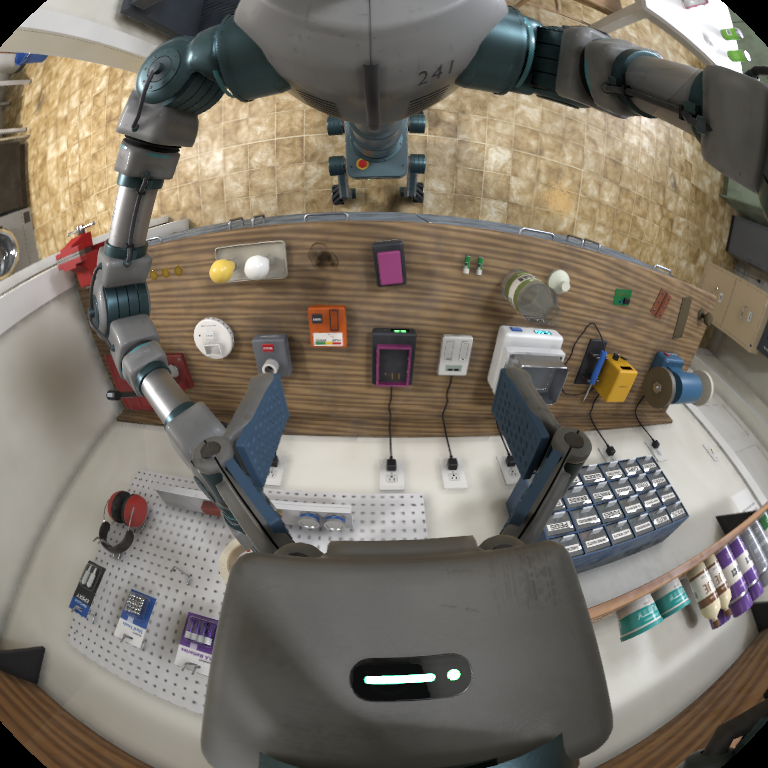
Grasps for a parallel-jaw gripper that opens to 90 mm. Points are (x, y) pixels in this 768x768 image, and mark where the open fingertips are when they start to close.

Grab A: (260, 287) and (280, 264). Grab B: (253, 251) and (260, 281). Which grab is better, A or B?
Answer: B

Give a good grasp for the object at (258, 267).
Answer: [[249, 253], [267, 279]]

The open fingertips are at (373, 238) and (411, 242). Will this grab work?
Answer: No

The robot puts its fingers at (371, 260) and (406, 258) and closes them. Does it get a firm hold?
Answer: Yes

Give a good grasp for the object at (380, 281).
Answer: [[370, 264], [407, 261]]

